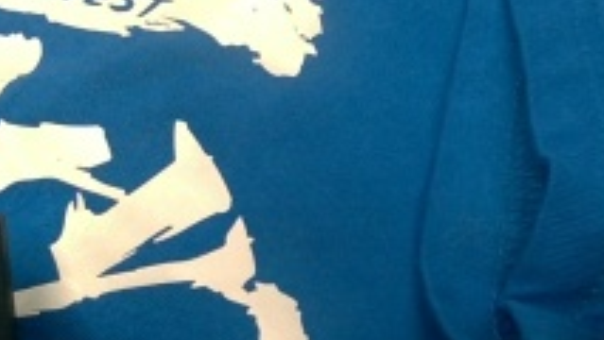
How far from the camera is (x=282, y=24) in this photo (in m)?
0.125

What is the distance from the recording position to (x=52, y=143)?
0.107 metres

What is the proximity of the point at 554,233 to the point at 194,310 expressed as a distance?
2.01 inches

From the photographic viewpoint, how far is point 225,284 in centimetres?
9.0

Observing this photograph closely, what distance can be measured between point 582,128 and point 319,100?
44 millimetres

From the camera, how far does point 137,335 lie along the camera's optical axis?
0.076 meters

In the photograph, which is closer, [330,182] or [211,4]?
[330,182]

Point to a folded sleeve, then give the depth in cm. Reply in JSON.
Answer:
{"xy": [511, 276], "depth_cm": 8.7}

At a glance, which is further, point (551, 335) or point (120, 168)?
point (120, 168)

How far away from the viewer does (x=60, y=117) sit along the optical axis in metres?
0.110

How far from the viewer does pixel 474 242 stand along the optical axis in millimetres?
89

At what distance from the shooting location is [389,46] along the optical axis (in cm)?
12.0

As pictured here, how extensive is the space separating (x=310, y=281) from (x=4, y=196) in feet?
0.181

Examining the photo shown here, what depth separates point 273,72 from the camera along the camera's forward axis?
11.9 centimetres

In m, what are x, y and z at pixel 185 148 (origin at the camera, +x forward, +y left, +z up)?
(0.108, 0.021, 0.004)

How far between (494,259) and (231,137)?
0.161 feet

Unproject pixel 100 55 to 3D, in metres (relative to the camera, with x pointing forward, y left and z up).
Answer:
(0.117, 0.039, 0.022)

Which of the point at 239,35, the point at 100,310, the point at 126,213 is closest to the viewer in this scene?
the point at 100,310
